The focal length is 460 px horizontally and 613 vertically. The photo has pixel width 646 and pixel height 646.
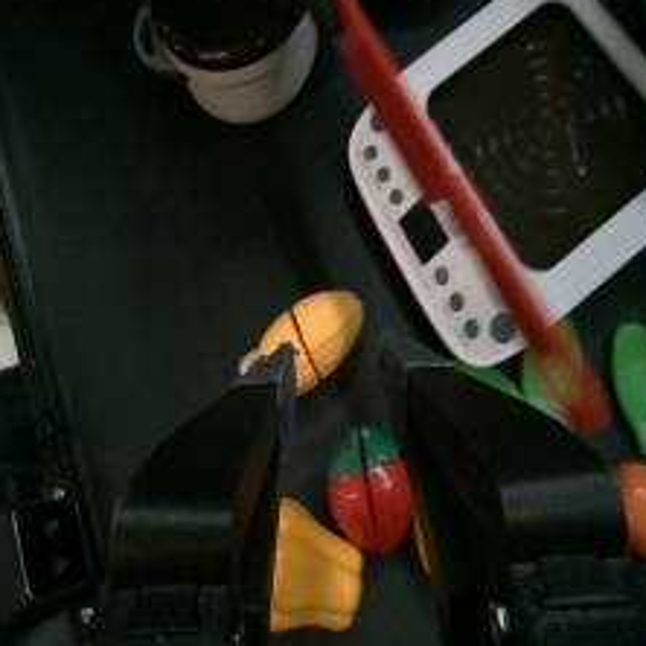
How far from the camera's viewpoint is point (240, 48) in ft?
0.983

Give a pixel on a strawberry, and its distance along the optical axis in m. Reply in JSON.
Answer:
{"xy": [371, 487], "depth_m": 0.248}

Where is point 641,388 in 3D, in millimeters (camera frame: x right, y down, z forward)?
(190, 29, 274)

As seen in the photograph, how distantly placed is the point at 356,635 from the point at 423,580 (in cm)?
4.5

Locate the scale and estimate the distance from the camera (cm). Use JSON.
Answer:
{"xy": [522, 109], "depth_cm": 30.8}

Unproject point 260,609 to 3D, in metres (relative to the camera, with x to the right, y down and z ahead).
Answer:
(-0.014, 0.047, 0.101)

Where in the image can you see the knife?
(435, 138)

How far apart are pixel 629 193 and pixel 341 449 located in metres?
0.218

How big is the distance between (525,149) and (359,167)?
110 mm

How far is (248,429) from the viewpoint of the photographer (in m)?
0.093

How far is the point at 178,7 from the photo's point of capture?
0.310 meters

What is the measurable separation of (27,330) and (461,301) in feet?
1.019

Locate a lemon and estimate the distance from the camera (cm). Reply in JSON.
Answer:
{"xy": [306, 327], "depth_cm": 28.2}

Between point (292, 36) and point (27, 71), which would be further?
point (27, 71)

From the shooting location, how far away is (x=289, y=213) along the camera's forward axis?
13.44 inches

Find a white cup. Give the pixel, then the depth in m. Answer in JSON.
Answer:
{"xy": [234, 50], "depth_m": 0.300}

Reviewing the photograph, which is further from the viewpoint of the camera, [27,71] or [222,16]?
[27,71]

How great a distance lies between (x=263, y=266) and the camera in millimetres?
332

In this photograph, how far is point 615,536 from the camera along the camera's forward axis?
7.3 cm

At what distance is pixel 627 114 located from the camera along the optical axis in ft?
0.988

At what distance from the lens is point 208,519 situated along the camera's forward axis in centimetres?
7.1

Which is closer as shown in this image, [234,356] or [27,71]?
[234,356]
